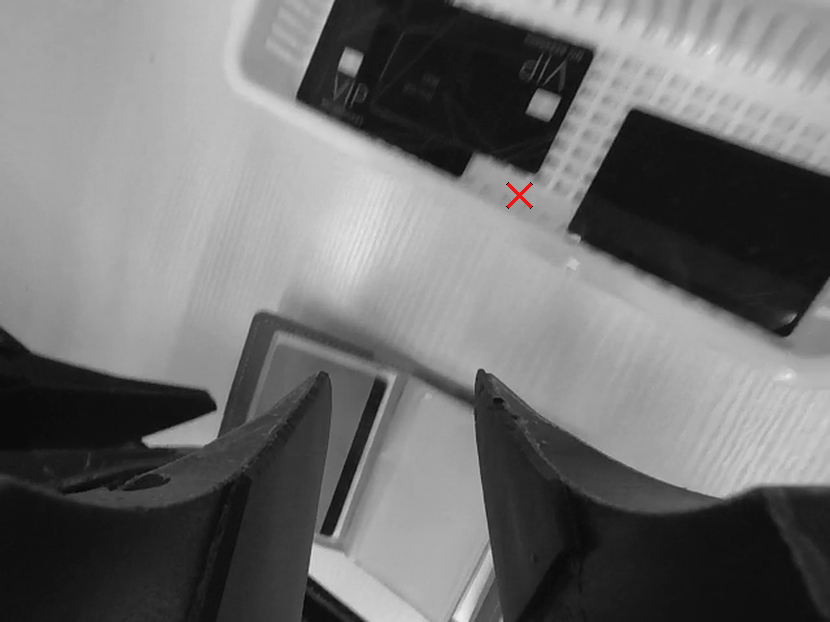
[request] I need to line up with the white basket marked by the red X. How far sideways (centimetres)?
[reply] 4.9 right
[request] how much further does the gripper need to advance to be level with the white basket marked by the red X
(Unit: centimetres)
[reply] 9.8
